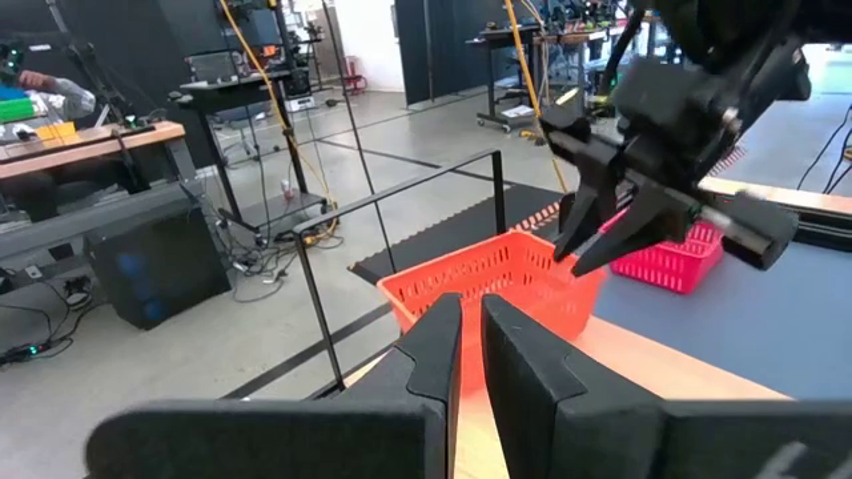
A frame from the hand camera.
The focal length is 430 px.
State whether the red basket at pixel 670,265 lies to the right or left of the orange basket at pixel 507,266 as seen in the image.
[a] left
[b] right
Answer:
[b]
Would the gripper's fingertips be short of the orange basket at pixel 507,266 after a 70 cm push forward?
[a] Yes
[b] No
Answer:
[b]
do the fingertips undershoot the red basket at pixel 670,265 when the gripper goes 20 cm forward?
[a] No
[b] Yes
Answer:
[b]
